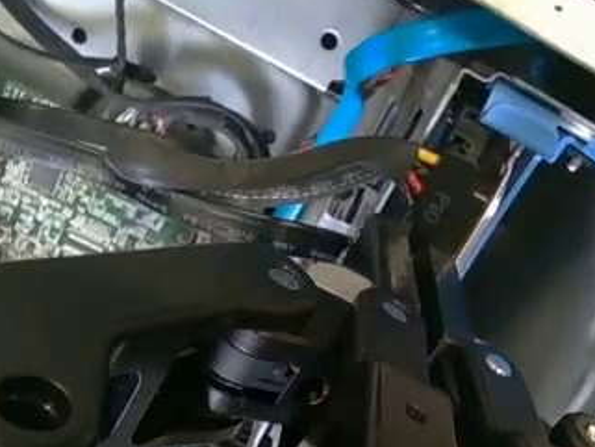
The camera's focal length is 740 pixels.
1. Which lies at a shorter distance from the camera: the point at (329, 43) or the point at (60, 217)?
the point at (329, 43)
2. What's the depth to the point at (531, 340), in m?
0.222 meters
3. If I'm looking through this camera, how far away is the point at (45, 292), in m?
0.089 meters
4. I'd like to know which is nearer the camera: the point at (0, 297) or the point at (91, 227).
the point at (0, 297)
5. Guess how far the point at (134, 26) is from the lens. (Unit: m)
0.300 meters
